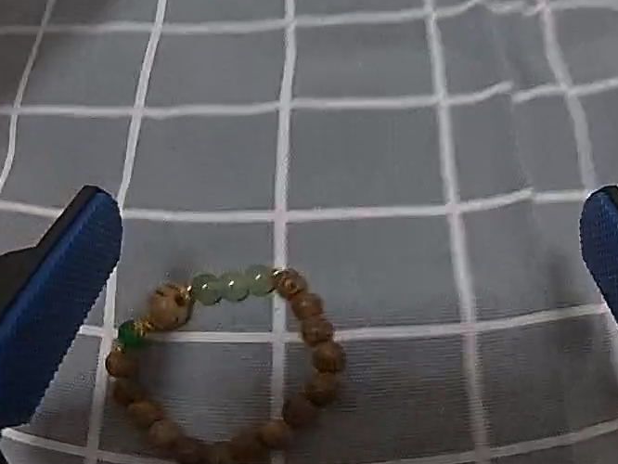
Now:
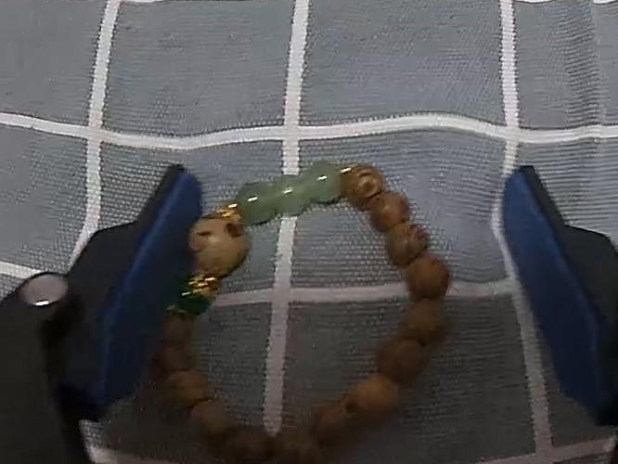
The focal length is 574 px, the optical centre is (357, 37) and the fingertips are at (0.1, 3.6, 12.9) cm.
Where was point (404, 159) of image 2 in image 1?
[364, 240]
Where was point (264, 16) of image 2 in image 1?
[255, 127]
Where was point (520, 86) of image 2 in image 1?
[455, 172]
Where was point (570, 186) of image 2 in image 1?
[494, 251]
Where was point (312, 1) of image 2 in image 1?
[291, 116]
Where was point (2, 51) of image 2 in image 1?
[47, 161]
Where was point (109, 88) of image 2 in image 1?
[132, 186]
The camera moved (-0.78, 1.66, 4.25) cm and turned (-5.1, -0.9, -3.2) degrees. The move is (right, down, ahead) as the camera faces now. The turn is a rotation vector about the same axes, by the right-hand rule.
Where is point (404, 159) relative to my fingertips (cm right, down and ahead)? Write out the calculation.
In image 1: (364, 240)
Lens distortion: small
Without the rotation = (364, 240) rotated by (5.1, 0.9, 3.2) degrees = (363, 184)
Shift in x = 363 - 404 = -41 px
Pixels from centre = 363 - 357 = 6 px
Depth = (focal length * move right - pixels from centre * move ahead) / shift = (574 * (-0.78) - 6 * 4.25) / (-41) = (-447.72 - 25.5) / (-41) = -473.22 / (-41) = 11.5 cm
Right of the camera = (x - centre x) * depth / focal length = (404 - 357) * 11.5 / 574 = 0.9 cm
Down from the camera = (y - centre y) * depth / focal length = (159 - 37) * 11.5 / 574 = 2.4 cm
Offset = (right, down, depth) - fingertips = (0.9, 2.4, 11.5) - (0.1, 3.6, 12.9) = (0.8, -1.2, -1.4) cm
If I closed now, would that point be between the fingertips? maybe
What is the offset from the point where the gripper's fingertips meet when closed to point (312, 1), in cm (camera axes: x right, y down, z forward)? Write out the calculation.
In image 1: (291, 116)
Lens distortion: small
Without the rotation = (291, 116) rotated by (5.1, 0.9, 3.2) degrees = (298, 61)
Shift in y = 61 - 1 = 60 px
Pixels from centre = 61 - 37 = 24 px
Depth = (focal length * move down - pixels from centre * move ahead) / shift = (574 * 1.66 - 24 * 4.25) / 60 = (952.84 - 102) / 60 = 850.84 / 60 = 14.2 cm
Right of the camera = (x - centre x) * depth / focal length = (312 - 357) * 14.2 / 574 = -1.1 cm
Down from the camera = (y - centre y) * depth / focal length = (1 - 37) * 14.2 / 574 = -0.9 cm
Offset = (right, down, depth) - fingertips = (-1.1, -0.9, 14.2) - (0.1, 3.6, 12.9) = (-1.2, -4.5, 1.3) cm
If I closed now, would that point be between the fingertips? no
